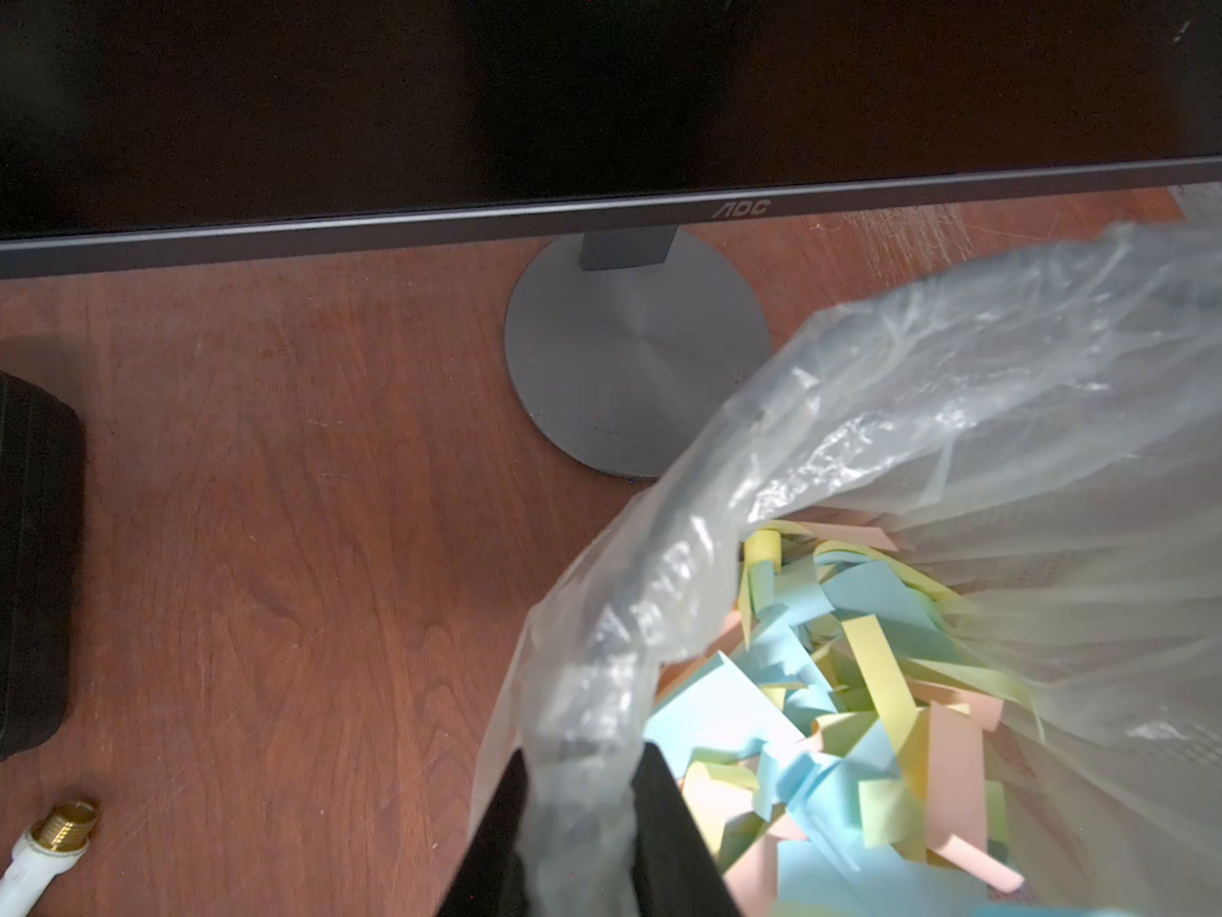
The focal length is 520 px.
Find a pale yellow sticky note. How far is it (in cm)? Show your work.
Position in the image: (892, 818)
Edges: (860, 814), (923, 809)
Size in pixels = sqrt((923 - 860)**2 + (814 - 809)**2) = 63 px
Physical size ~ 2.1 cm
Depth = focal length * physical size / size in pixels = 520 * 2.1 / 63 = 17.3 cm
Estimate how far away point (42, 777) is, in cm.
26.9
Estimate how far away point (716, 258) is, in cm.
38.2
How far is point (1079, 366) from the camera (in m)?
0.121
